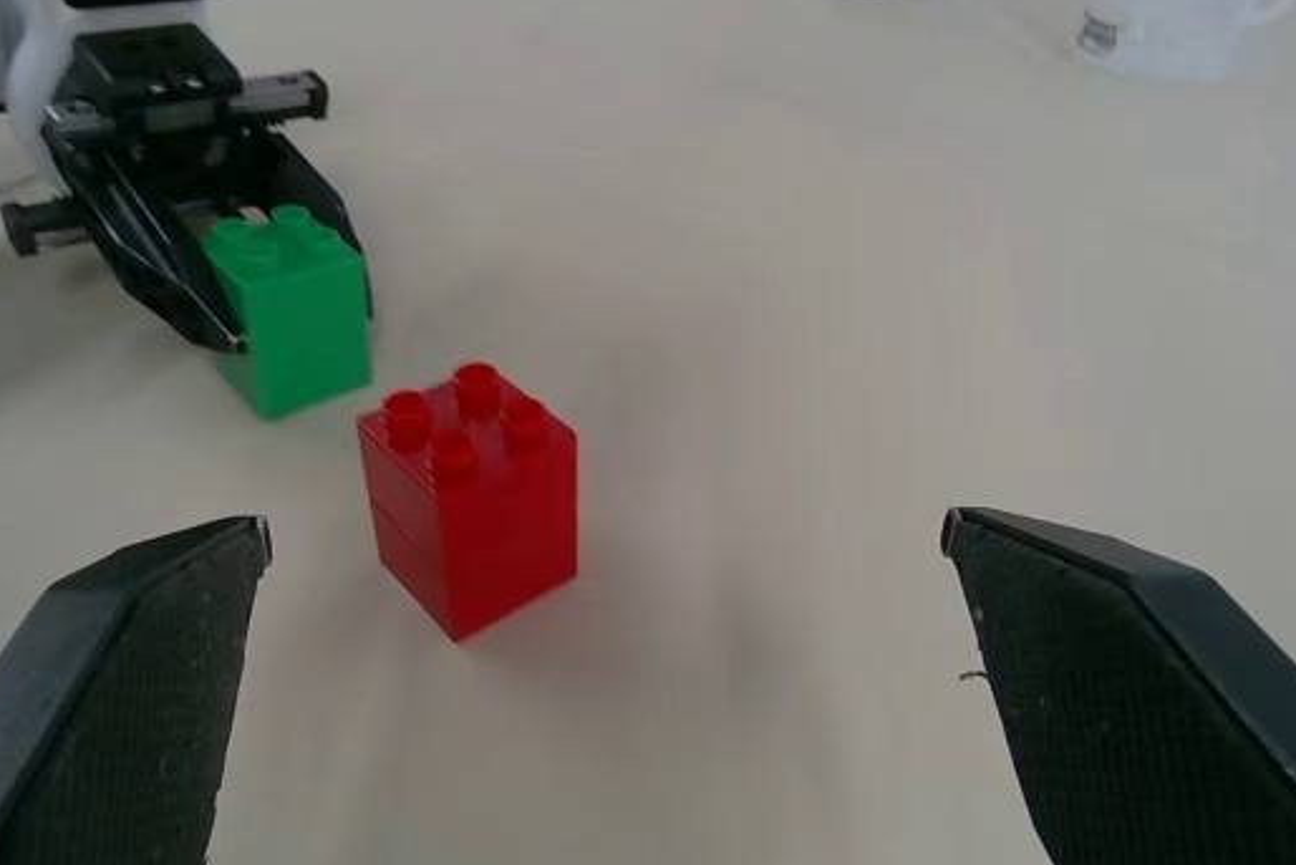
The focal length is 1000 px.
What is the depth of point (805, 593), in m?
0.209
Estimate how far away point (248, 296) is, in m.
0.240
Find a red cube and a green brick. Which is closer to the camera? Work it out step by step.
Red cube: at (470, 467), depth ≈ 18.1 cm
Green brick: at (291, 278), depth ≈ 24.4 cm
Compare the depths: 18.1 < 24.4
Closer to the camera: red cube
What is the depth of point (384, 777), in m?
0.181
